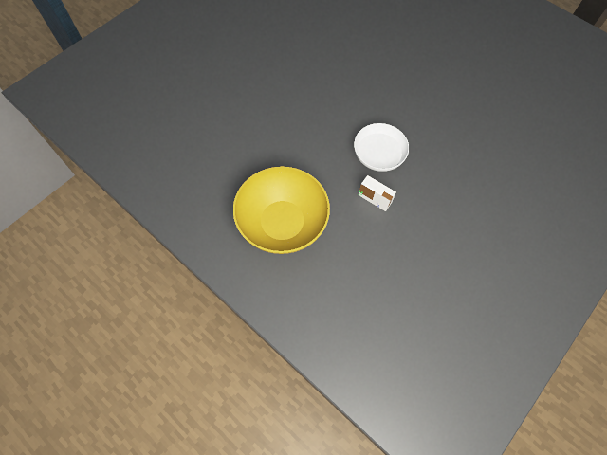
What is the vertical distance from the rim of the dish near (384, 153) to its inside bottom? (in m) 0.019 m
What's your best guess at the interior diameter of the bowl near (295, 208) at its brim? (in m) 0.154 m
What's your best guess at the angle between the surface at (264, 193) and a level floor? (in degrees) 41°
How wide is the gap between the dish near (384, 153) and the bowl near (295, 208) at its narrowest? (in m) 0.106 m
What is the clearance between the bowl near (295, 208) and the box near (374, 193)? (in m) 0.068 m
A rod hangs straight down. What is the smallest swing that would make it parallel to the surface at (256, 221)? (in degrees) 55°
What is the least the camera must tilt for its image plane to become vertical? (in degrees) 66°
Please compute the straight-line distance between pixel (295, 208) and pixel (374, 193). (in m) 0.140 m
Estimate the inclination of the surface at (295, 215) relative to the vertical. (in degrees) 90°
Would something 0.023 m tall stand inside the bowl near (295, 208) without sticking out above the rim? Yes
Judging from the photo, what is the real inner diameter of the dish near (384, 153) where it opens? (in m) 0.099 m
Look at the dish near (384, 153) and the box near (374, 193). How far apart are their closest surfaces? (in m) 0.031 m
